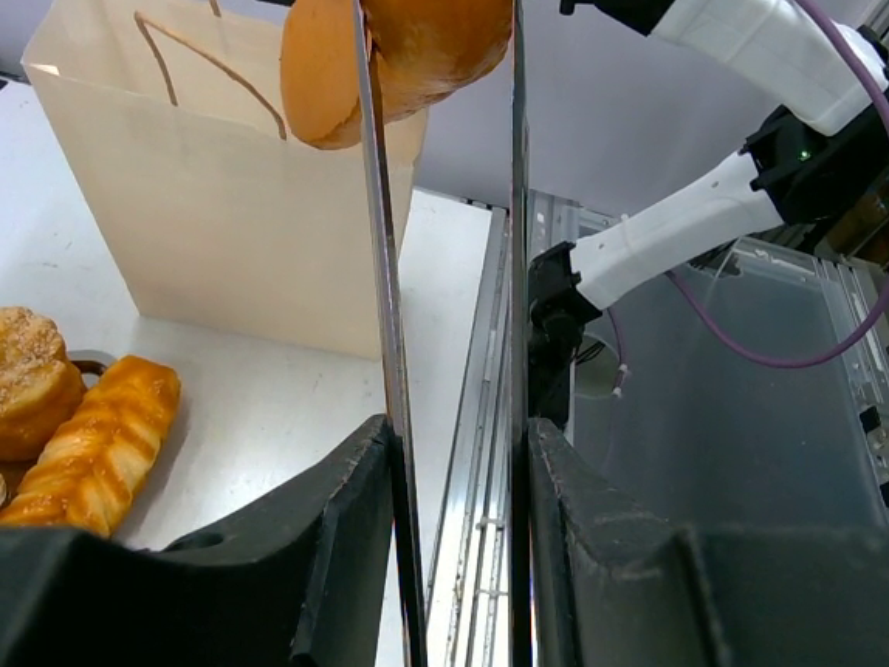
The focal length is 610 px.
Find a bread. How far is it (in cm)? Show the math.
Pixel: (90, 471)
Endpoints: (59, 427), (142, 484)
Span in the image = √((142 - 59)² + (484 - 427)²) = 101 px
Physical span ≈ 9.0 cm
Distance from the camera = focal length · physical span / span in the image = 610 · 9.0 / 101 = 54.4 cm
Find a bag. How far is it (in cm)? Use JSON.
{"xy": [233, 223], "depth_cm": 51.2}
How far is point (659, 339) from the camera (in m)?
0.815
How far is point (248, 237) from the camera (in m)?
0.524
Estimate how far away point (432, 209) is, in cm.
85.2
